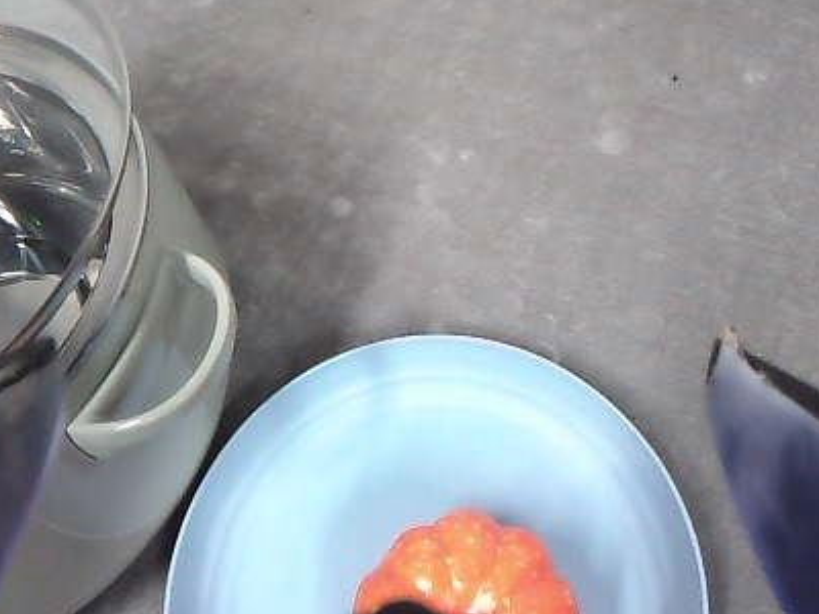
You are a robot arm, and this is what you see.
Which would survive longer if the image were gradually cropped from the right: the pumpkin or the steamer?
the steamer

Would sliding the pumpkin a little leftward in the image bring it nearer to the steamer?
yes

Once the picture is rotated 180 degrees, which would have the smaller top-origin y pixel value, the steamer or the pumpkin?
the pumpkin

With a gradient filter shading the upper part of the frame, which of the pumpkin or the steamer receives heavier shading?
the steamer

